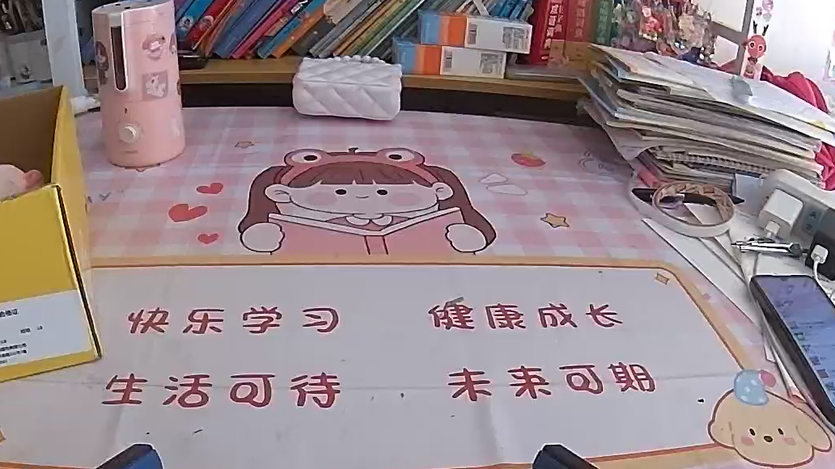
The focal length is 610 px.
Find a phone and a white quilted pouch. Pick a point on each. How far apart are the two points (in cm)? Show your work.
Phone: pixel (824, 349), depth ≈ 34.5 cm
White quilted pouch: pixel (346, 88), depth ≈ 64.9 cm
Gap across the image ≈ 45.1 cm
Depth gap = 64.9 − 34.5 = 30.4 cm
Total distance = √(gap across the image² + depth gap²) = √(45.1² + 30.4²) = 54.4 cm
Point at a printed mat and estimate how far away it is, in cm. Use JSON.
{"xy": [391, 353], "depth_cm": 36.1}
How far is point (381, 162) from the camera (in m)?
0.587
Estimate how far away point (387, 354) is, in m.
0.361
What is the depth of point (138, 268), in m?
0.426
